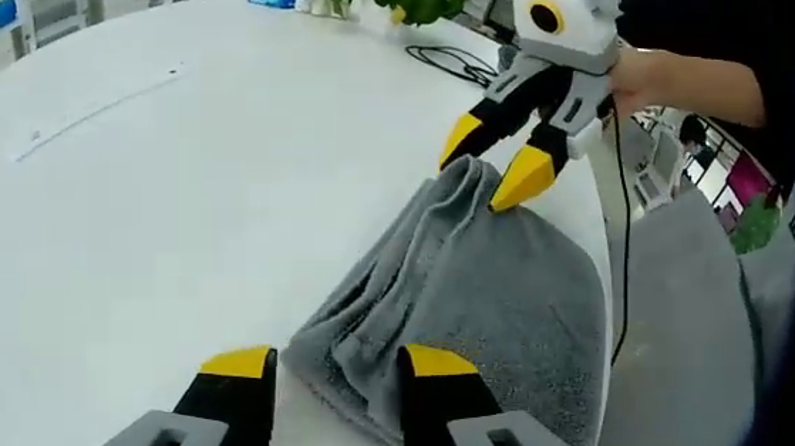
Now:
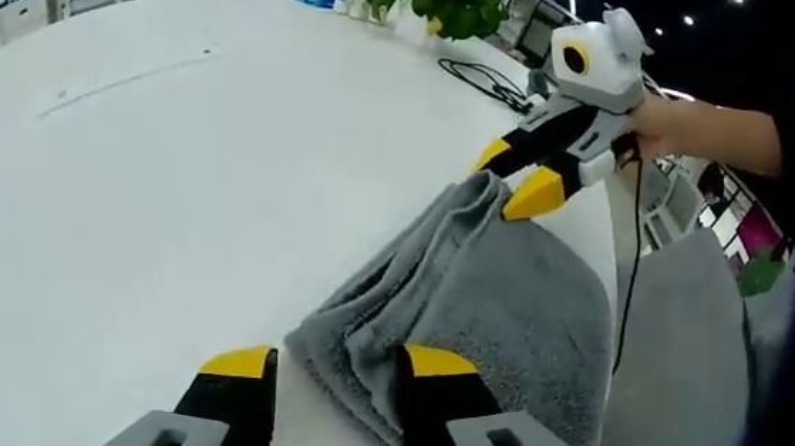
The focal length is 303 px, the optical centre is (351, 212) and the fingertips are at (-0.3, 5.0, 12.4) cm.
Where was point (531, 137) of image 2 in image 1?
[501, 107]
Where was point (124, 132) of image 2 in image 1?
[102, 167]
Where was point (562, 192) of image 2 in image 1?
[552, 171]
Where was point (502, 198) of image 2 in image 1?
[486, 184]
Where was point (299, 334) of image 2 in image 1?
[289, 352]
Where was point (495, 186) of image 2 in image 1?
[476, 171]
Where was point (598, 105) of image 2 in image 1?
[572, 66]
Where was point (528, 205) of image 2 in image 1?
[518, 192]
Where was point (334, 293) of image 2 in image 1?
[319, 309]
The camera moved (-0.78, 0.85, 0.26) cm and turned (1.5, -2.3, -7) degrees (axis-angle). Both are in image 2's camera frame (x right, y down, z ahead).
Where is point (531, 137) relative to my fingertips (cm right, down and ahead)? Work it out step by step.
Match in image 1: (501, 107)
Lens distortion: too large to triangulate
Estimated depth: about 21.4 cm
Right of the camera: about 15.0 cm
Down from the camera: about -6.3 cm
From the fingertips = (right, down, depth) - fingertips = (15.0, -6.3, 21.4) - (-0.3, 5.0, 12.4) = (15.3, -11.3, 9.0) cm
Is that point where the fingertips would close? no
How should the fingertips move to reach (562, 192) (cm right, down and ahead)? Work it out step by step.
Match in image 1: (552, 171)
Lens distortion: too large to triangulate
Estimated depth: about 17.5 cm
Right of the camera: about 14.9 cm
Down from the camera: about -1.4 cm
From the fingertips = (right, down, depth) - fingertips = (14.9, -1.4, 17.5) - (-0.3, 5.0, 12.4) = (15.2, -6.4, 5.1) cm
Is that point where the fingertips would close? no
